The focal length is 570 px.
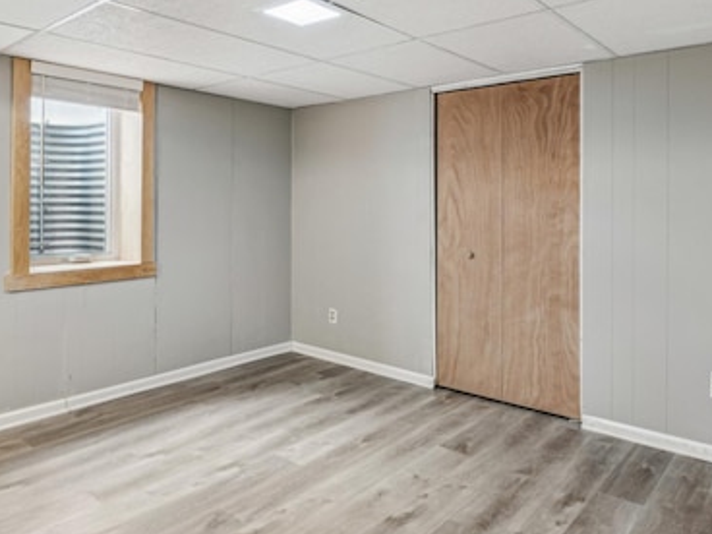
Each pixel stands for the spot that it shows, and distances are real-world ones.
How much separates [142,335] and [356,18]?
2.77 meters

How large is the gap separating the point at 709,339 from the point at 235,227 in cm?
338

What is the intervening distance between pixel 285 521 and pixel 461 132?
279cm

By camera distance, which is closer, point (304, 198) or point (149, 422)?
point (149, 422)

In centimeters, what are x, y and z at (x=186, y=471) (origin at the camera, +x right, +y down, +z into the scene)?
(-88, 104, 302)

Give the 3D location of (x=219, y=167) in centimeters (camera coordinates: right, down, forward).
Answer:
(-112, -83, 457)

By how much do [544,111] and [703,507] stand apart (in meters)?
2.33

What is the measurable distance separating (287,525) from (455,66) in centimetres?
275

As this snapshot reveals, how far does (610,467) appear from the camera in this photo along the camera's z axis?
3.17 m

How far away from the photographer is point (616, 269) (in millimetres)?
3505

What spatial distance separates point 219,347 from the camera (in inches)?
185

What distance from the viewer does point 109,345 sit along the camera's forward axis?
3976 mm

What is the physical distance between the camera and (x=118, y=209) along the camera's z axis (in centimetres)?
418

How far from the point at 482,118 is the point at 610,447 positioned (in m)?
2.21

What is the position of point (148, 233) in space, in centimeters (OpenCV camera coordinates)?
(-153, -26, 412)

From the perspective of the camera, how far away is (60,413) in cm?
372

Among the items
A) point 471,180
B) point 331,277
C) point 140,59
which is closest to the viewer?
point 140,59

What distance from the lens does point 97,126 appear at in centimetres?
397

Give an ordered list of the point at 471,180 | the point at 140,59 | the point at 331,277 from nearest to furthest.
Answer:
the point at 140,59 < the point at 471,180 < the point at 331,277

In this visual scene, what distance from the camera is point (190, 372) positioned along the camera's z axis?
449cm

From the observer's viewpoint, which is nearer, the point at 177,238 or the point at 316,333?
the point at 177,238

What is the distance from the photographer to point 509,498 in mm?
2844

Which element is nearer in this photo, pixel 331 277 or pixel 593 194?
pixel 593 194
